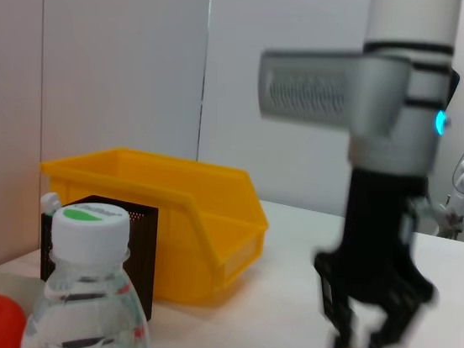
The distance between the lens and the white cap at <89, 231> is 20.9 centimeters.
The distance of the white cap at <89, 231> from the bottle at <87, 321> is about 4.0 centimeters.
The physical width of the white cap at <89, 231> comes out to 3.1 centimeters.
